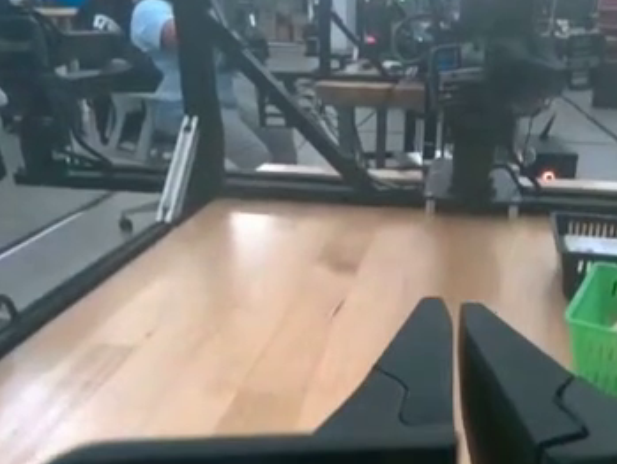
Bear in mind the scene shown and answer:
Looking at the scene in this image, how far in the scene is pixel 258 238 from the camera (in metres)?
0.670

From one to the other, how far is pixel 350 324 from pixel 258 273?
0.138 metres

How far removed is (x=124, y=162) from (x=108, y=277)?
1.144 ft

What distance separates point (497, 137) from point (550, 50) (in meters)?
0.179

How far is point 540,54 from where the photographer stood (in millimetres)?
521

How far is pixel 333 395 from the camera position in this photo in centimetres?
38.5

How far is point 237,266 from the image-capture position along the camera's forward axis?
597mm

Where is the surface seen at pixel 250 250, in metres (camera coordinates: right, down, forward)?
(-0.060, 0.020, 0.637)

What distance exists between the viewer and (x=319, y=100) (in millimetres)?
2059

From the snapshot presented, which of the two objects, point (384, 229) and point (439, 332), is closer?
point (439, 332)

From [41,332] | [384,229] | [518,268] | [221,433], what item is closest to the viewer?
[221,433]

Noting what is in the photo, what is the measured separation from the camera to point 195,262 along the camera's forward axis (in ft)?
2.004

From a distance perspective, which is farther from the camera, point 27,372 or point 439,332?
point 27,372

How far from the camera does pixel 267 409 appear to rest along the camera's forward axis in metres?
0.375

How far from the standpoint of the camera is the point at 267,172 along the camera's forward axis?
84.3 cm

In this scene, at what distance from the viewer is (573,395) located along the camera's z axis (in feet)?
0.220

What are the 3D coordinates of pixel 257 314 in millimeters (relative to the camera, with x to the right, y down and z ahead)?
(-41, 70, 501)

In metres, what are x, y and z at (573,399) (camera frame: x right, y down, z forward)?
(0.033, 0.021, 0.066)

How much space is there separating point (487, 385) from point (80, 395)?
377 mm

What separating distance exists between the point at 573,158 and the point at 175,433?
256.9 cm

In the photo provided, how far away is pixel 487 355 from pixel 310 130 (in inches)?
27.16

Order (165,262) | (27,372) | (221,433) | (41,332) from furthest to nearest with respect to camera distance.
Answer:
(165,262), (41,332), (27,372), (221,433)

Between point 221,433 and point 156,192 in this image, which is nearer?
point 221,433
